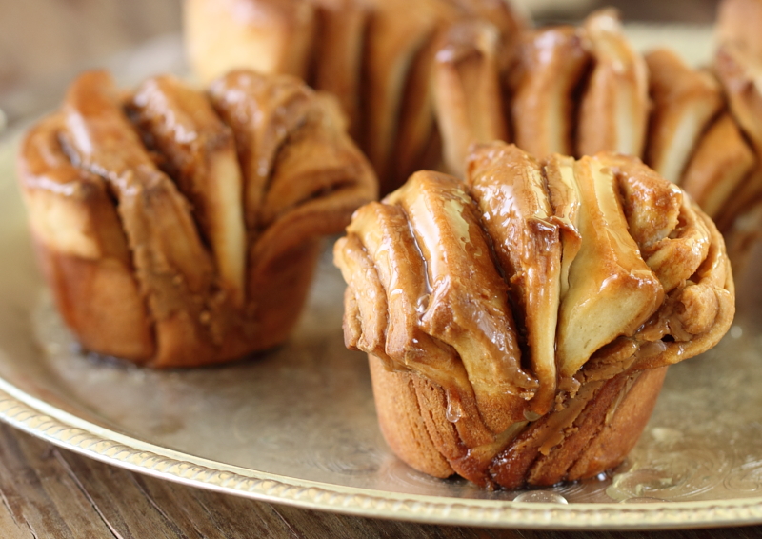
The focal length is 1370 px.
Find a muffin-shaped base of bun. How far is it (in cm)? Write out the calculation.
Position in the image: (528, 440)
Edges: (382, 429), (642, 429)
Span in the image = 642 - 382 = 260 px
Physical span: about 6.0 cm
Depth = focal length * physical span / span in the image = 1370 * 6.0 / 260 = 31.6 cm
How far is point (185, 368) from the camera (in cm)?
39.9
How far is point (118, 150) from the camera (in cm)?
37.3
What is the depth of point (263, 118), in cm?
38.2
